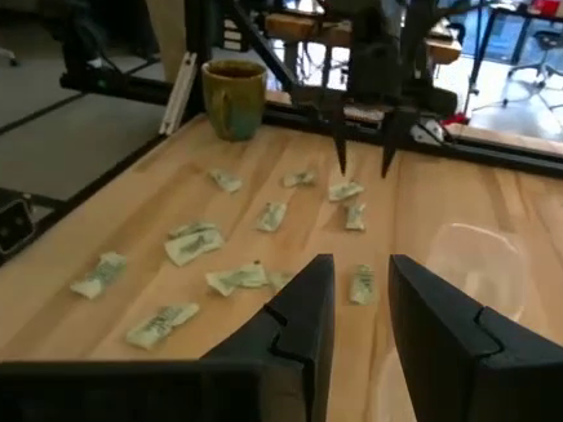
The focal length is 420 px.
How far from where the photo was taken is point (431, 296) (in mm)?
78

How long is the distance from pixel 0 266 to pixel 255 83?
15.17 inches

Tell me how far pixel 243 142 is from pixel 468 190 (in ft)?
1.190

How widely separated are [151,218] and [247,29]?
1.233ft

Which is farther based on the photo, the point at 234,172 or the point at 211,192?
the point at 234,172

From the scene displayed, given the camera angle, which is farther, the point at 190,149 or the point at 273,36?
the point at 273,36

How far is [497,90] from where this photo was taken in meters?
3.845

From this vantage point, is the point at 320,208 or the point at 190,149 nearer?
the point at 320,208

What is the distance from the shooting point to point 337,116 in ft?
1.494

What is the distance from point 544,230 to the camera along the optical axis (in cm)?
53.5

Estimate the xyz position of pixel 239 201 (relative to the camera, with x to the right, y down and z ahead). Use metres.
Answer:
(-0.052, -0.012, 0.549)

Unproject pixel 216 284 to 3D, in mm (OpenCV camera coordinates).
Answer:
(-61, 70, 415)

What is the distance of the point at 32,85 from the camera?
3.125 metres

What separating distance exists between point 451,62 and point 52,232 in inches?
57.75

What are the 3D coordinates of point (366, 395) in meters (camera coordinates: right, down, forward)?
(0.068, 0.147, 0.330)

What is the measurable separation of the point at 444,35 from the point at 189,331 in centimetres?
157.5

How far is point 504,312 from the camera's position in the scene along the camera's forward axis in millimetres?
406

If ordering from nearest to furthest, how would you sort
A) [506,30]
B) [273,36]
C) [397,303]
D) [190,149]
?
[397,303] → [190,149] → [273,36] → [506,30]

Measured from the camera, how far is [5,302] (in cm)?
39.5

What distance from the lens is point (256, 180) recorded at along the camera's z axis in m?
0.598

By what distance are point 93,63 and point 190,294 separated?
1.998 feet

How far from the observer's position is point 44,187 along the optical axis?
206.6cm

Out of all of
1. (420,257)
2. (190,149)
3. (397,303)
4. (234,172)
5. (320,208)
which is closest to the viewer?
(397,303)
